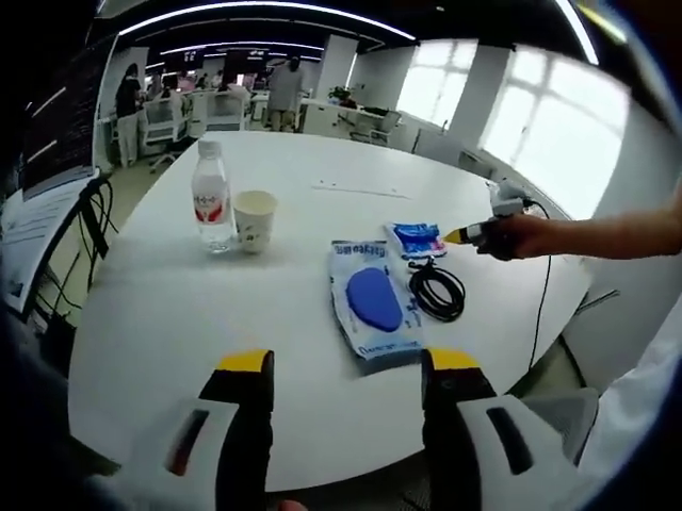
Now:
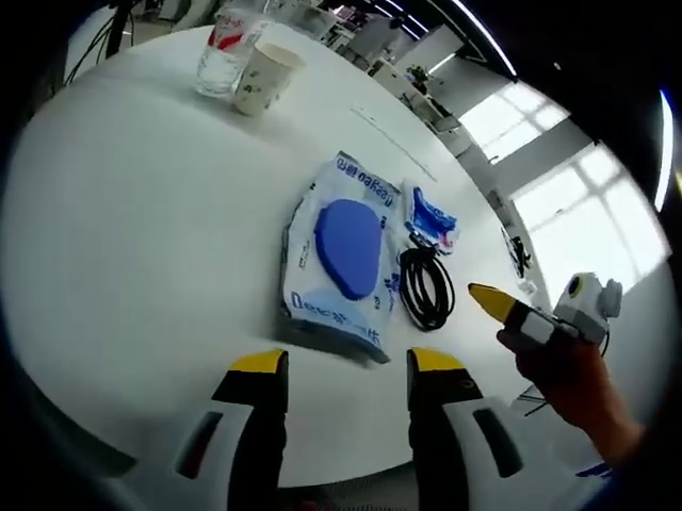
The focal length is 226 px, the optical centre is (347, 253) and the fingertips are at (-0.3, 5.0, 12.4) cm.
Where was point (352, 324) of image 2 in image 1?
[398, 345]
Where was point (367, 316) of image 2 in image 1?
[405, 336]
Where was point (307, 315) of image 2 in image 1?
[373, 354]
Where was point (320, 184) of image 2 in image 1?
[335, 276]
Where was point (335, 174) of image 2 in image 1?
[339, 260]
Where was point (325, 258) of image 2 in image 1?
[364, 318]
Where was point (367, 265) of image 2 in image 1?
[390, 306]
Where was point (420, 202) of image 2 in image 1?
[403, 235]
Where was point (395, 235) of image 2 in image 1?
[399, 271]
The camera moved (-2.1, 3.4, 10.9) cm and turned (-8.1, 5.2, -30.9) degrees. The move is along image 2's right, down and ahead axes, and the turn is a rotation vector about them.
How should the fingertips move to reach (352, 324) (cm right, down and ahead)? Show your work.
In image 1: (398, 345)
Lens distortion: too large to triangulate
Depth by eye: about 16.0 cm
Right of the camera: about 0.4 cm
Down from the camera: about 5.2 cm
From the fingertips = (right, down, depth) - fingertips = (0.4, 5.2, 16.0) - (-0.3, 5.0, 12.4) = (0.7, 0.2, 3.6) cm
Is that point where the fingertips would close? no
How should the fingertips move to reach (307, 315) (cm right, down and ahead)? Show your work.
In image 1: (373, 354)
Lens distortion: small
Corrected for the turn = (373, 354) rotated by (8.1, -5.2, 30.9) degrees = (308, 313)
Shift in y = 313 - 315 = -2 px, too small to triangulate
Depth by eye: about 13.3 cm
Right of the camera: about -2.5 cm
Down from the camera: about 3.8 cm
From the fingertips = (right, down, depth) - fingertips = (-2.5, 3.8, 13.3) - (-0.3, 5.0, 12.4) = (-2.2, -1.2, 0.9) cm
Is that point where the fingertips would close? maybe
